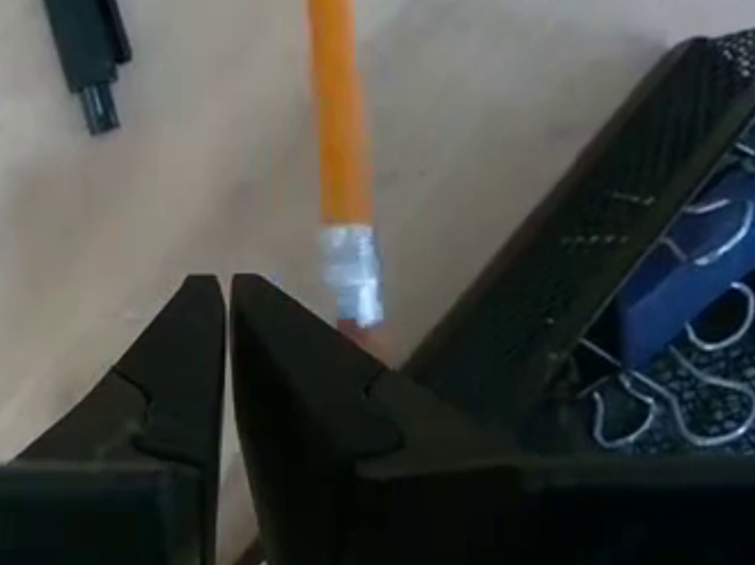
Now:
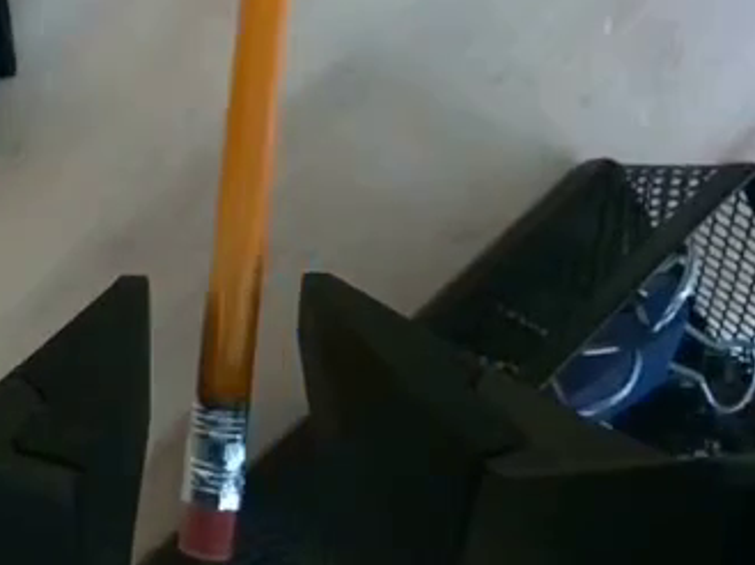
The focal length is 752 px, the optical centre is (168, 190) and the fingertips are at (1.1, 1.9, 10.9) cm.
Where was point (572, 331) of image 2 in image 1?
[673, 195]
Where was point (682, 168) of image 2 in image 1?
out of view
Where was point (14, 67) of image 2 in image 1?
[130, 54]
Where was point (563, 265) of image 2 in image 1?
[664, 138]
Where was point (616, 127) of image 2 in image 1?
[704, 5]
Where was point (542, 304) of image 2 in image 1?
[645, 176]
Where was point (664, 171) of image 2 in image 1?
[753, 33]
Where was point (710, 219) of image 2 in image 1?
out of view
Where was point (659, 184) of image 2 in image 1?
[750, 46]
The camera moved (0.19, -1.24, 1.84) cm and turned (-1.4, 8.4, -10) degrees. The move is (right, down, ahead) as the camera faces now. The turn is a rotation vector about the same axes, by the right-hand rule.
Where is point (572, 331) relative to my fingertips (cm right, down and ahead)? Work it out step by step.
In image 1: (673, 195)
Lens distortion: small
Corrected for the turn = (673, 195) rotated by (1.4, -8.4, 10) degrees = (520, 248)
Parallax in y = 248 − 331 = -83 px
Pixels from centre = 248 − 190 = 58 px
Depth = (focal length × move down − pixels from centre × move ahead) ÷ parallax = (752 × (-1.24) − 58 × 1.84) ÷ (-83) = (-932.48 − 106.72) ÷ (-83) = -1039.2 ÷ (-83) = 12.5 cm
Right of the camera = (x − centre x) × depth ÷ focal length = (572 − 168) × 12.5 ÷ 752 = 6.7 cm
Down from the camera = (y − centre y) × depth ÷ focal length = (331 − 190) × 12.5 ÷ 752 = 2.3 cm
From the fingertips = (right, down, depth) − fingertips = (6.7, 2.3, 12.5) − (1.1, 1.9, 10.9) = (5.6, 0.4, 1.6) cm
If I closed now, would that point be between the fingertips? no
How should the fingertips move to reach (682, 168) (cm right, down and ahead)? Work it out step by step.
In image 1: out of view, so can't triangulate
Depth ≈ 14.1 cm
Right of the camera ≈ 9.8 cm
Down from the camera ≈ -0.4 cm
From the fingertips = (right, down, depth) − fingertips = (9.8, -0.4, 14.1) − (1.1, 1.9, 10.9) = (8.7, -2.3, 3.2) cm
If I closed now, would that point be between the fingertips? no
